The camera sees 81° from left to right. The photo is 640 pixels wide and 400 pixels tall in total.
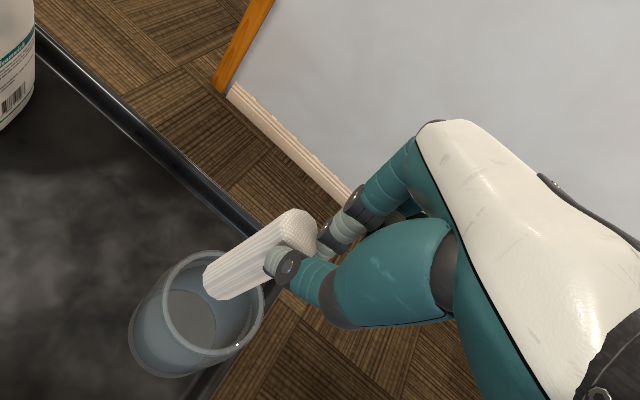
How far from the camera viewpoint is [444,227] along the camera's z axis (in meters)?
0.10

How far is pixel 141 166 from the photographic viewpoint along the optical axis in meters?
0.38

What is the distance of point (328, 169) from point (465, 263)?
1.51 meters

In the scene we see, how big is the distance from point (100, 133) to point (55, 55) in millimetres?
86

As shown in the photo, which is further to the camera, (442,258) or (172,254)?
(172,254)

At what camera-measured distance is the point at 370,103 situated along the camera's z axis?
1326 mm

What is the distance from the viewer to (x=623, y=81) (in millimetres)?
977

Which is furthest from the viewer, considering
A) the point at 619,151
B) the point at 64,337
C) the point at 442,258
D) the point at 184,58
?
the point at 184,58

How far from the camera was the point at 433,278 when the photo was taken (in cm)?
9.5

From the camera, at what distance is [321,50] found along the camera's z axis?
4.224ft

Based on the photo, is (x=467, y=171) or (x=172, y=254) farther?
(x=172, y=254)

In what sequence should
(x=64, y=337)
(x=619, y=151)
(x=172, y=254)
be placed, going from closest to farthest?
(x=64, y=337)
(x=172, y=254)
(x=619, y=151)

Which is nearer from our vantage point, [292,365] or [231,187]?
[292,365]

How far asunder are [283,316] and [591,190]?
3.494ft

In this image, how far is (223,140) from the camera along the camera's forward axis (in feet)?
4.84

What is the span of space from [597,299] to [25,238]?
14.54 inches

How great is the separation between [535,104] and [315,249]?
1150 mm

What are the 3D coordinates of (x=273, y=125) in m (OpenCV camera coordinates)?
(-0.193, -0.310, 1.564)

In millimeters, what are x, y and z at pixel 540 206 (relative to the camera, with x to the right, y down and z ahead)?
(50, 1, 85)

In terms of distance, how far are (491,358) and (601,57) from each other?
3.923 feet

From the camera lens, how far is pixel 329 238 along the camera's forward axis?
0.593 feet

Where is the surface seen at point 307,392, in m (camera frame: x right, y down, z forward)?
(-0.040, 0.614, 1.202)

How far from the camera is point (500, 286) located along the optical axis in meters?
0.08
